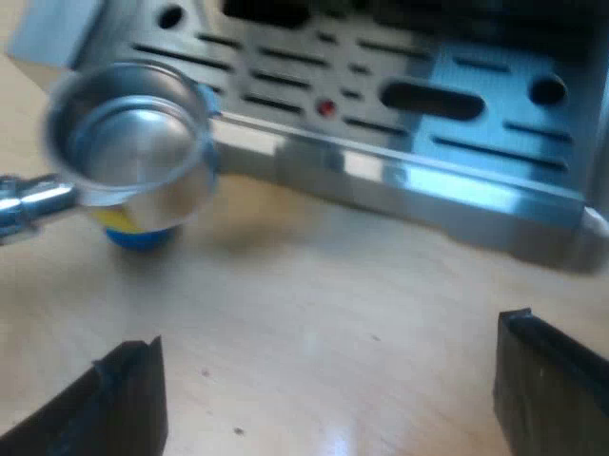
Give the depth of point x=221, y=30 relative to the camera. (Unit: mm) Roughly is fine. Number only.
347
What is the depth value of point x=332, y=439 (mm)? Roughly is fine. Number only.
321
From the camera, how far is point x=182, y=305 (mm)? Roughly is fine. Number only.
359
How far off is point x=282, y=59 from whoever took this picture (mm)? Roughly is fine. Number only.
334
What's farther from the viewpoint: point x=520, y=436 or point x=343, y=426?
point x=343, y=426
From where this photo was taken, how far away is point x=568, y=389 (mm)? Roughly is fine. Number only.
80
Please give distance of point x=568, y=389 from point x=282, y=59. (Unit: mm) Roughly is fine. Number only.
288
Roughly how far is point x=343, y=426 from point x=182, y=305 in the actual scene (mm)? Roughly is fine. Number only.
121
